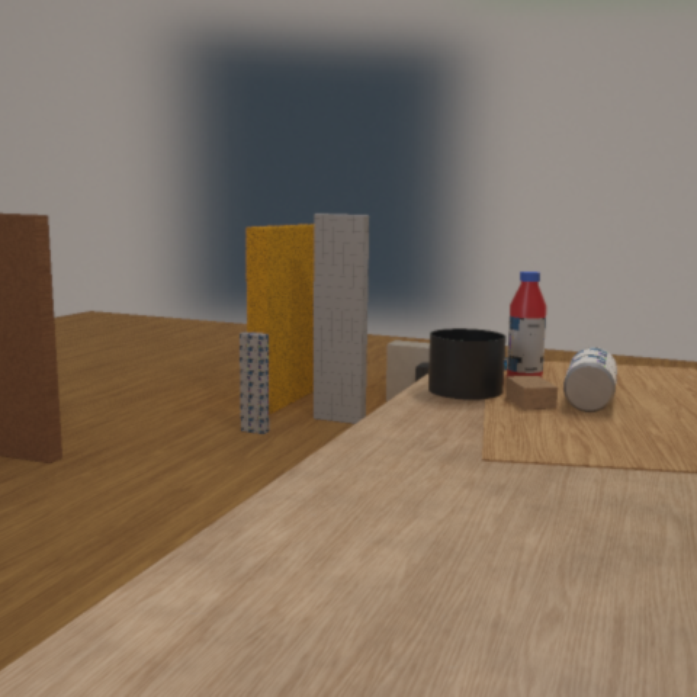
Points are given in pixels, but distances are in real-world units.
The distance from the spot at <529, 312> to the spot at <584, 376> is 0.180 m.
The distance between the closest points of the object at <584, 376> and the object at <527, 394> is 0.007 m.
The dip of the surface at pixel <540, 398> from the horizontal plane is 90 degrees.
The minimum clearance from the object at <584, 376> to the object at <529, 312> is 0.061 m.
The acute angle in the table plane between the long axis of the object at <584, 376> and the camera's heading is 20 degrees.
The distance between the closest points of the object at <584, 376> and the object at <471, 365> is 0.086 m.
